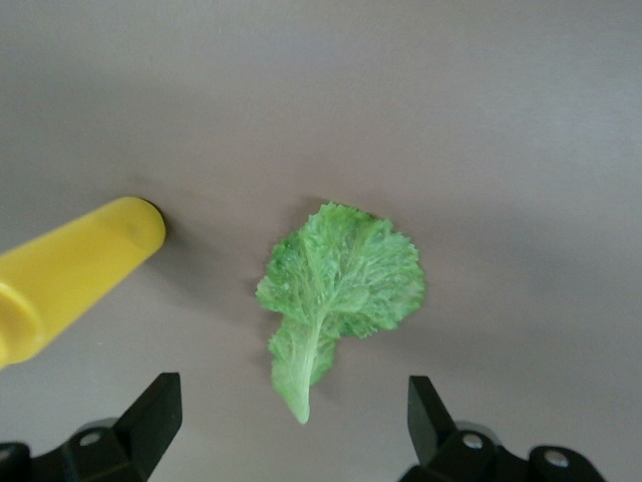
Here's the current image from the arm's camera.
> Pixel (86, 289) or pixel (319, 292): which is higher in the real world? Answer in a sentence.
Pixel (86, 289) is higher.
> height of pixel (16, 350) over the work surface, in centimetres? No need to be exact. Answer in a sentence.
It's 14 cm up.
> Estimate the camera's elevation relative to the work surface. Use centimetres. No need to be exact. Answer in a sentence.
The camera is at 28 cm.
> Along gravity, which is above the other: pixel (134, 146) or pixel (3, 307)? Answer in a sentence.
It's pixel (3, 307).
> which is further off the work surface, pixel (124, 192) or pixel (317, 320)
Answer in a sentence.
It's pixel (317, 320).
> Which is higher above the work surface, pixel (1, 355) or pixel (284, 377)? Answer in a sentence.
Pixel (1, 355) is higher.
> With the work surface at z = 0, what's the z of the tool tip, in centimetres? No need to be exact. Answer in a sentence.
The drop is 14 cm.
